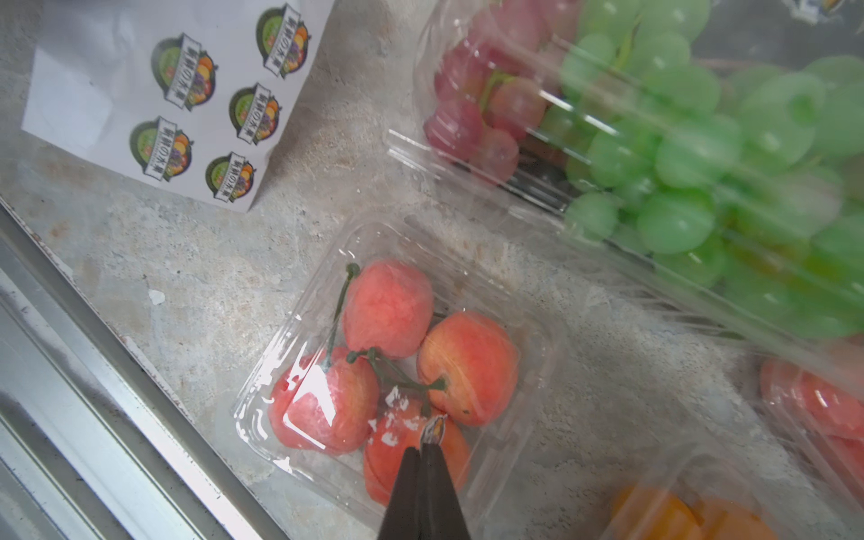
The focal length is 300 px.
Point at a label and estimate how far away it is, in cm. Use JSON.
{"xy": [166, 128], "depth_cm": 12.9}
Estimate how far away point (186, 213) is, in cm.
15.6
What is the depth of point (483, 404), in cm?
12.0
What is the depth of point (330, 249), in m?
0.157
